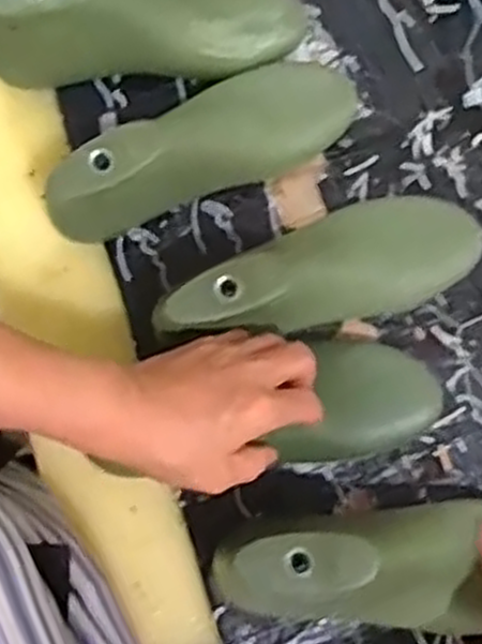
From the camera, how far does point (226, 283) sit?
1.635 ft

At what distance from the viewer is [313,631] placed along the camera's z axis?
0.54 metres

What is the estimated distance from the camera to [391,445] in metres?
0.54

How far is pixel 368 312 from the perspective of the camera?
0.56m

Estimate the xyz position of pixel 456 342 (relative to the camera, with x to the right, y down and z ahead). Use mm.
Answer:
(147, 13, 578)

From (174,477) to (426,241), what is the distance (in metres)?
0.23

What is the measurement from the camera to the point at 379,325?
0.58 m

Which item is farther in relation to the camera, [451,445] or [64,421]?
[451,445]

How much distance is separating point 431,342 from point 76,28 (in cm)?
31.7

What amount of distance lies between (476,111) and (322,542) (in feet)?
1.10

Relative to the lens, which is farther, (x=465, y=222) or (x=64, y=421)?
(x=465, y=222)

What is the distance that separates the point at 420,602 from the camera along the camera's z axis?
19.95 inches

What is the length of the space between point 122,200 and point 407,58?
9.80 inches

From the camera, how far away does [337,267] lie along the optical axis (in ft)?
1.69

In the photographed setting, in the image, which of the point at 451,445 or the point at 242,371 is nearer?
the point at 242,371

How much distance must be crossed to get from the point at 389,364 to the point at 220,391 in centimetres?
14.9

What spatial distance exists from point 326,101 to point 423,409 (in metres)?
0.22

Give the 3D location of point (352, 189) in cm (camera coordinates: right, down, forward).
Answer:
(8.0, -9.5, 59.7)

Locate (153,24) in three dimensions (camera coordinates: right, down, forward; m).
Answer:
(-0.058, -0.199, 0.550)

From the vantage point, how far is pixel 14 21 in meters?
0.53

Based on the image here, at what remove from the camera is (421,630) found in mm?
532
